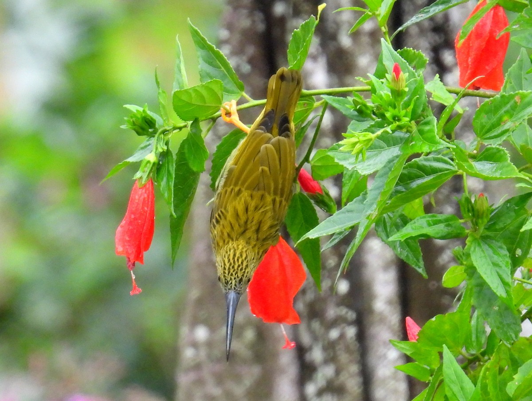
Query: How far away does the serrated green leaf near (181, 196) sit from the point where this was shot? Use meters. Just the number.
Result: 0.473
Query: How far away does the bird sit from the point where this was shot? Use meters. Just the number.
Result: 0.616
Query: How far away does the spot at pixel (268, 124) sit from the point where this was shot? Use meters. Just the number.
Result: 0.601
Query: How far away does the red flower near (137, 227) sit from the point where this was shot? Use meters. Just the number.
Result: 0.469
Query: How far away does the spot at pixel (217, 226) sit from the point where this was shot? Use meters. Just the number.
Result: 0.657
